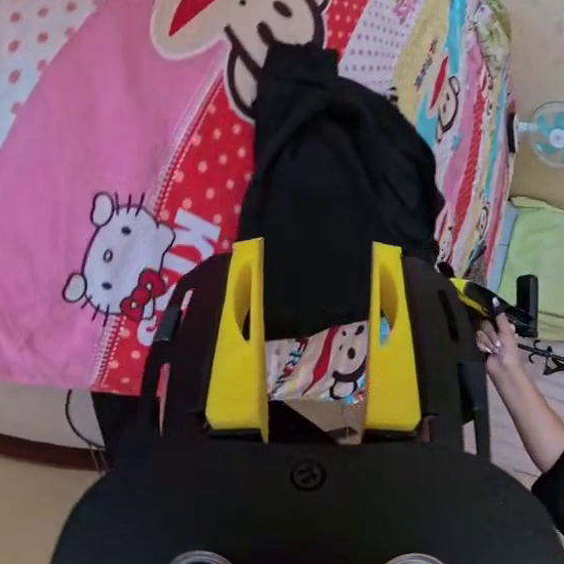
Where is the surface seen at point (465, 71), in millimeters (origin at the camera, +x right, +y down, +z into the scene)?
(516, -605, 582)

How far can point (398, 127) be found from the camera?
375mm

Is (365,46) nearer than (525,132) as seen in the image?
Yes

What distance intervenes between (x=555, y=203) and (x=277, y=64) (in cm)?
281.2

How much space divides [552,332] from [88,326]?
2848 mm

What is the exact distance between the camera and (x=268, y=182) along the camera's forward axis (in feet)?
0.890

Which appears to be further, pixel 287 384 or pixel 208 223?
pixel 287 384

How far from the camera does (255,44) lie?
0.741ft

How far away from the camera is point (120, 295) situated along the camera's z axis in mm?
211

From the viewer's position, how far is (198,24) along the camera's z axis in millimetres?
187

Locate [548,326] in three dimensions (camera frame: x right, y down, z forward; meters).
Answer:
(2.154, 0.438, 1.731)

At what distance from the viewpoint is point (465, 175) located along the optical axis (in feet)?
2.314

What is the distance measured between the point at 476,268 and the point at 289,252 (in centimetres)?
102.7

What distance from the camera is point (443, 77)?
489 mm

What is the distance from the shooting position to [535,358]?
186.9cm

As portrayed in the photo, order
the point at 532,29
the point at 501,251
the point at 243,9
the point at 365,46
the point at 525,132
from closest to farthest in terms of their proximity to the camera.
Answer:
the point at 243,9, the point at 365,46, the point at 532,29, the point at 525,132, the point at 501,251

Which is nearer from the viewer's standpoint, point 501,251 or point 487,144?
point 487,144

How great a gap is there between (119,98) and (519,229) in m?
2.773

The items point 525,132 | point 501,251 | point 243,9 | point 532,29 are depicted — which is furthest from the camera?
point 501,251

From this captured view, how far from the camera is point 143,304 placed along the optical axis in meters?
0.224

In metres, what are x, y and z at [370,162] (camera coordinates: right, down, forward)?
(0.118, -0.160, 0.355)

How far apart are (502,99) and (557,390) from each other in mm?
2424

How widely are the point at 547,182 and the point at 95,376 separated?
2.789 meters
